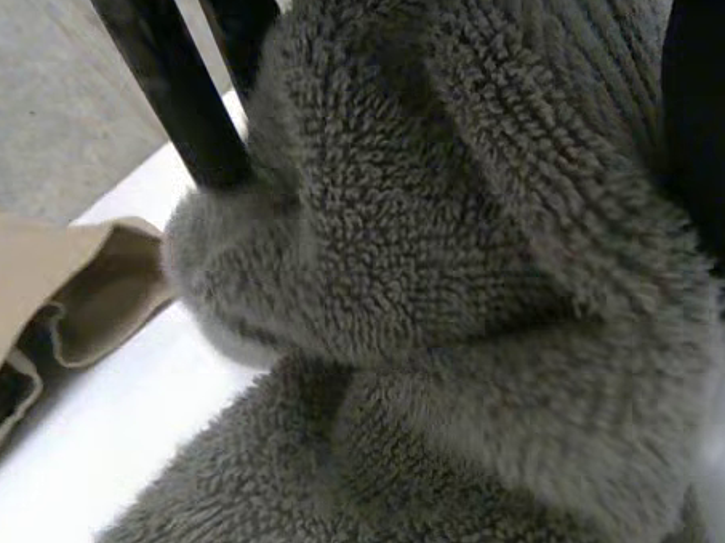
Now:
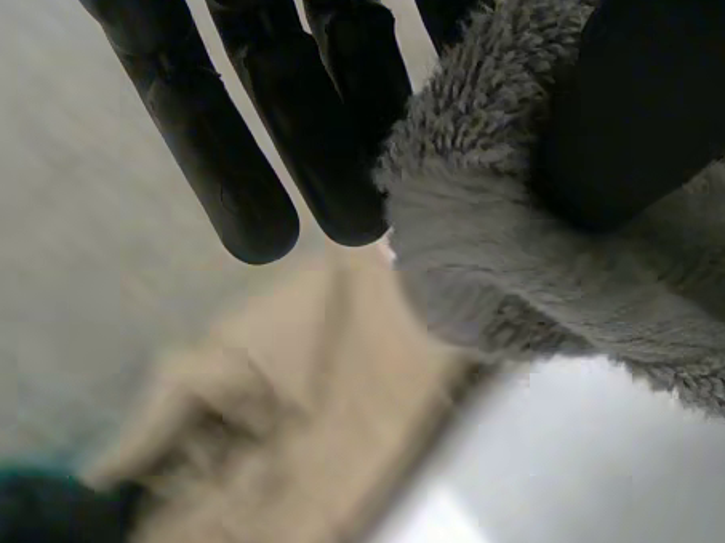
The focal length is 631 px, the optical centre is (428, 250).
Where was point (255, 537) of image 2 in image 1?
out of view
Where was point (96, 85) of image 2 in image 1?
out of view
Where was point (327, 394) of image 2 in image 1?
out of view
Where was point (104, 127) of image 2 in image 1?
out of view
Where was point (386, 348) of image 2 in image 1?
out of view
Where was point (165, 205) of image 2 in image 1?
out of view
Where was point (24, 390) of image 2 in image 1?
out of view
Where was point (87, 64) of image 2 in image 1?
out of view
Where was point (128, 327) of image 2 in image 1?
out of view
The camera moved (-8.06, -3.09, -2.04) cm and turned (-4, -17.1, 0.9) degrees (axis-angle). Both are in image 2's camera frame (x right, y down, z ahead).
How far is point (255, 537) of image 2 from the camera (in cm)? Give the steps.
In image 1: out of view, so can't triangulate
Depth by eye ≈ 30.0 cm
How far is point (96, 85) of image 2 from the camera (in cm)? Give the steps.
In image 1: out of view, so can't triangulate
Depth by eye ≈ 53.3 cm
